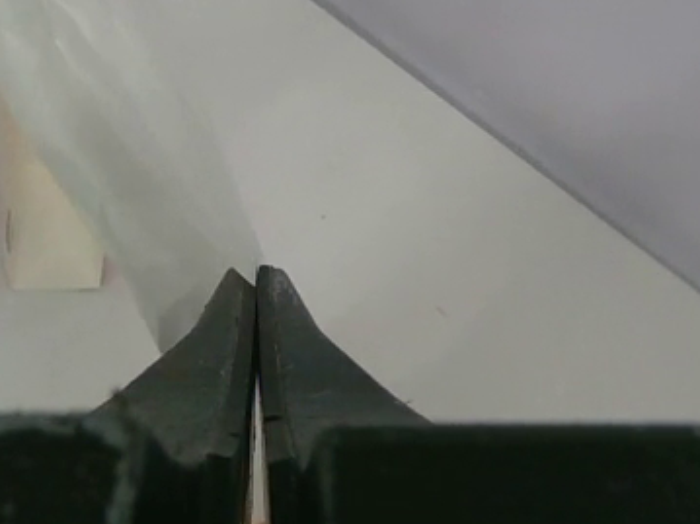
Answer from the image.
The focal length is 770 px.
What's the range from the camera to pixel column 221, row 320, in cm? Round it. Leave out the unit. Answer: 11
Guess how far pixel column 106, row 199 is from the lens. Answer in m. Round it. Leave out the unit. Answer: 0.15
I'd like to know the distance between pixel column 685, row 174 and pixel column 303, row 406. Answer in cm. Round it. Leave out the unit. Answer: 58
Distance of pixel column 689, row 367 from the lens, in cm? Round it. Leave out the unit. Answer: 58
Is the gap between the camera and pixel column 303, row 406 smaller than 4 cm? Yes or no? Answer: no
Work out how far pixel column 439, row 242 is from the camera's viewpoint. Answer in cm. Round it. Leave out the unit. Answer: 58
